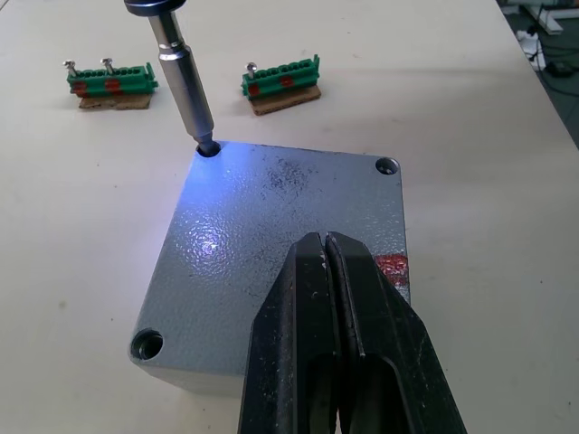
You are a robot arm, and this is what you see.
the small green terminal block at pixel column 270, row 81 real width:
1.4 centimetres
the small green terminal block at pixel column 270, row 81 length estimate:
4.6 centimetres
